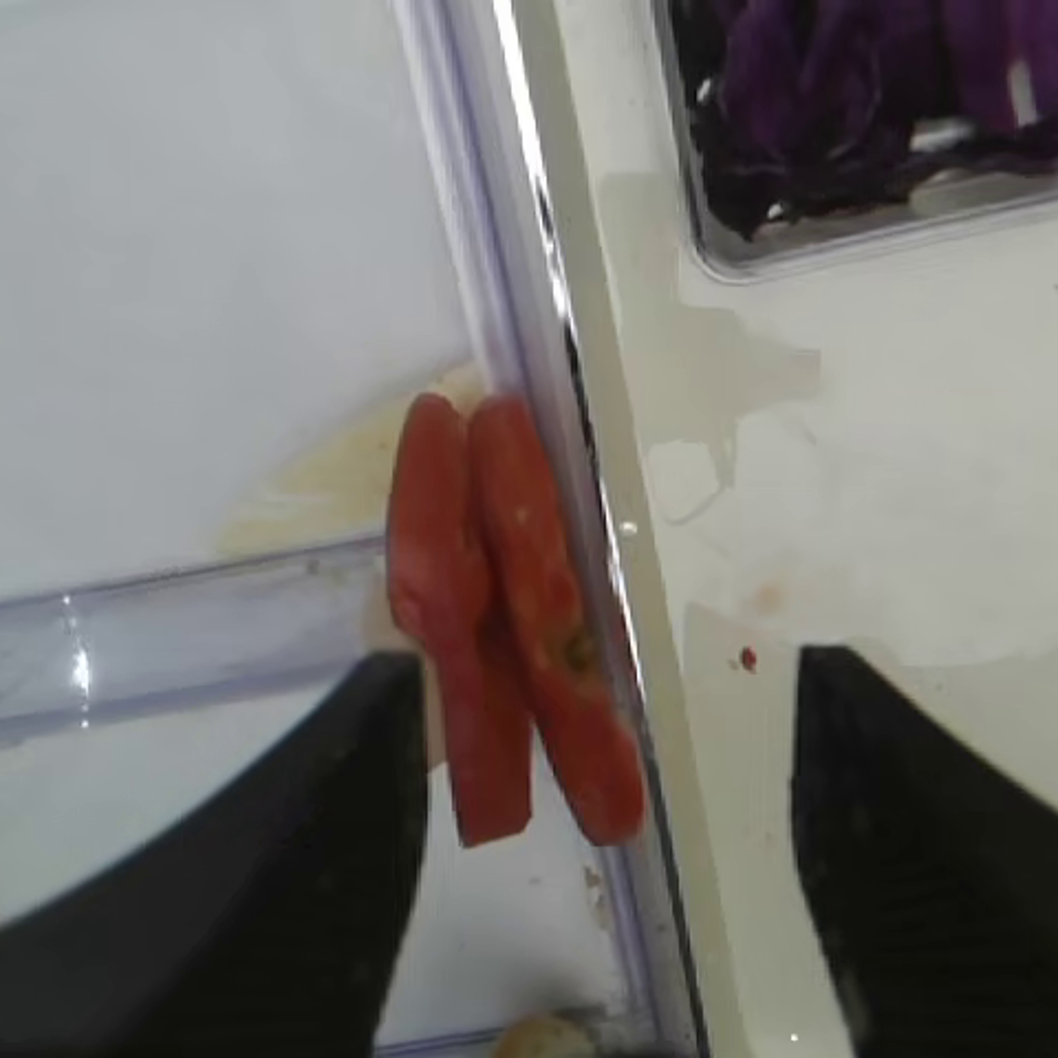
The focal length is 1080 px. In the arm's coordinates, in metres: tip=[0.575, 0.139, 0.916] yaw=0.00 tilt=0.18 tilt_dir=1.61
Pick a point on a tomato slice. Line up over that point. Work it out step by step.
Tomato slice: pixel (594, 759)
Spot straight below the gripper: (606, 486)
Gap right in the picture ≈ -0.003 m
Gap up in the picture ≈ -0.041 m
Picture right, in the arm's axes = (cos(yaw), sin(yaw)) = (cos(0.00), sin(0.00)) = (1.000, 0.000)
Picture up, in the arm's axes = (-sin(yaw), cos(yaw)) = (0.000, 1.000)
Move = gap right × picture right + gap up × picture up = -0.003 × (1.000, 0.000) + (-0.041) × (0.000, 1.000) = (-0.003, -0.041) m
New position = tip + move = (0.575, 0.139) + (-0.003, -0.041) = (0.572, 0.098) m
Length of the move = √((-0.003)² + (-0.041)²) = 0.041 m
Lined up to begin with (within 0.02 m)? 0.041 ≥ 0.02, so no
